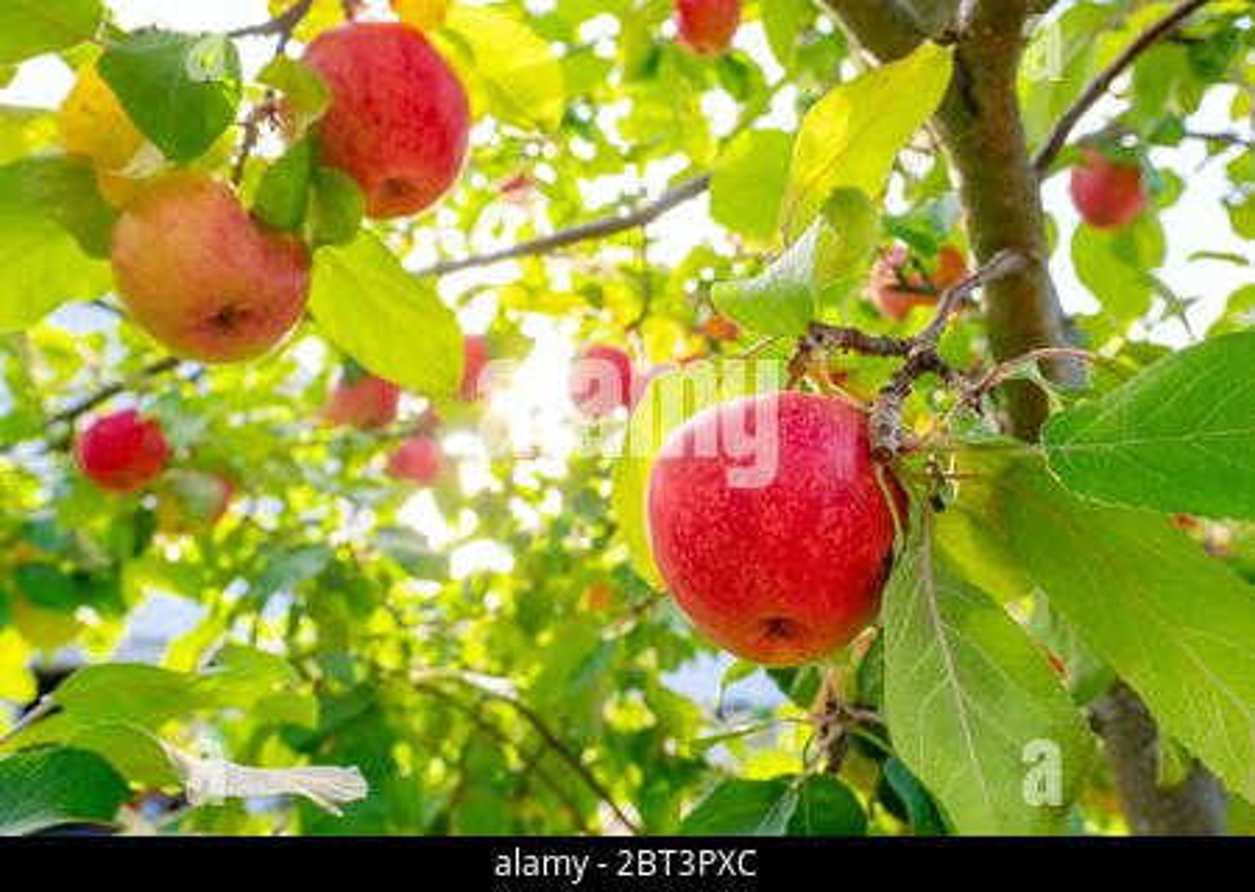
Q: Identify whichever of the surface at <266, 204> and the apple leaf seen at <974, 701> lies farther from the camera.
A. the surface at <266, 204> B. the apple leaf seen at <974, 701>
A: A. the surface at <266, 204>
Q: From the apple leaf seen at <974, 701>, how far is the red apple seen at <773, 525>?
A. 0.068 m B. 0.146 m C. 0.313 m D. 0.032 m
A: A. 0.068 m
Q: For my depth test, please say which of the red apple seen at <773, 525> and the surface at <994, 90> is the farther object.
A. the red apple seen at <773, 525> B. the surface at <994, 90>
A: B. the surface at <994, 90>
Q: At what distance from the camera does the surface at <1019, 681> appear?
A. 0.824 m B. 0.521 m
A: B. 0.521 m
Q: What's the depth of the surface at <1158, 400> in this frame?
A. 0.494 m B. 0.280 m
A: A. 0.494 m
